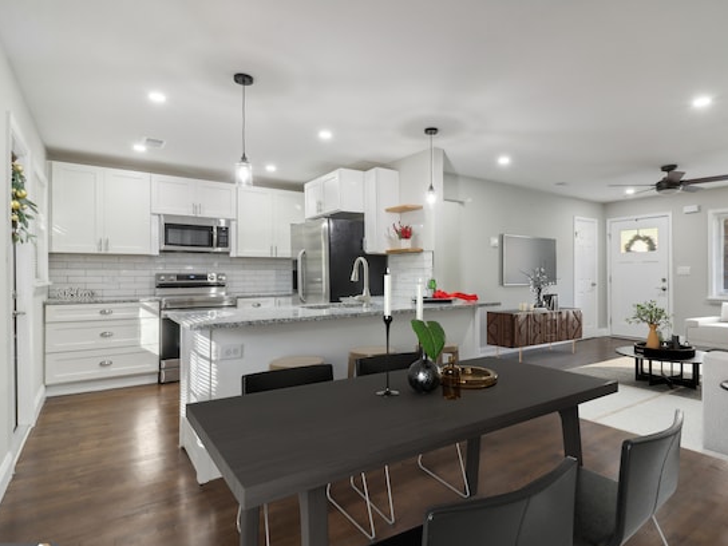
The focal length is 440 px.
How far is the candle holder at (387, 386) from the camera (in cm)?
164.4
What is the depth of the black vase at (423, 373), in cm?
165.6
